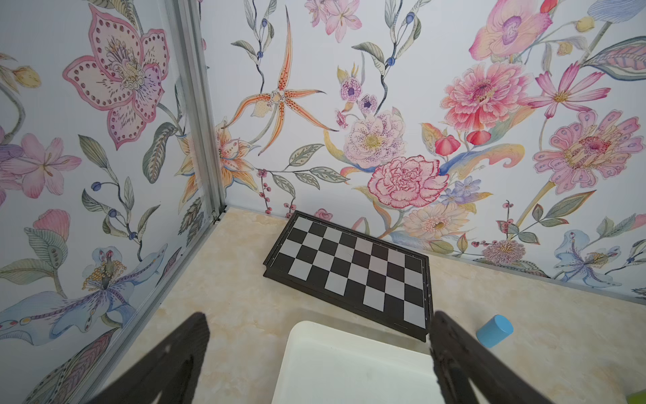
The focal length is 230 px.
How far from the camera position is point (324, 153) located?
48.1 centimetres

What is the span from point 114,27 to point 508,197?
2.306ft

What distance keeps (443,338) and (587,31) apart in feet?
1.570

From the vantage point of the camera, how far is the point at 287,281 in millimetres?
427

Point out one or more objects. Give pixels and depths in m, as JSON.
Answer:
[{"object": "white plastic tray", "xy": [350, 367], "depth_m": 0.348}]

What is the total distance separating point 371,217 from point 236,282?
1.078 feet

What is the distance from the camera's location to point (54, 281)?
0.274 metres

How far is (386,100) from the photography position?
0.405m

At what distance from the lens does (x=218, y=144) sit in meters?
0.511

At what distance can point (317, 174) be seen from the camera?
0.513 m

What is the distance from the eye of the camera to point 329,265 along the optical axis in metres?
0.441

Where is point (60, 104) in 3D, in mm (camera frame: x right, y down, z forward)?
(-281, -93, 244)

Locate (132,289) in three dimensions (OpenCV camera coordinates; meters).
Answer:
(-0.328, 0.151, 0.396)

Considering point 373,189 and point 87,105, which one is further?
point 373,189

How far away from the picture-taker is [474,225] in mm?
522

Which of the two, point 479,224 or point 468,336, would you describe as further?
point 479,224

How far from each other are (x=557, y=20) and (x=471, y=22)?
111mm

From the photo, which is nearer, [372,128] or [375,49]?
[375,49]
